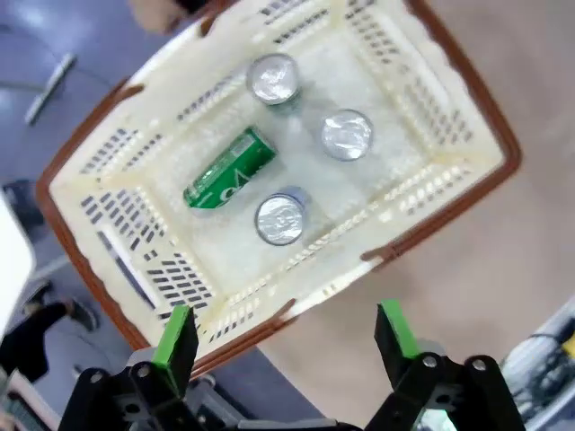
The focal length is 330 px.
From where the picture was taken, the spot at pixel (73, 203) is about 299 millimeters away.
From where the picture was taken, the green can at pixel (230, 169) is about 390 millimeters away.
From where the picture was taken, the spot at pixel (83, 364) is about 1607 millimeters away.
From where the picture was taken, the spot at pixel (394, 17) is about 234 millimeters away.
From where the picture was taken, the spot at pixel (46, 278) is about 1508 millimeters away.
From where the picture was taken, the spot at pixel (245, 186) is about 444 millimeters away.
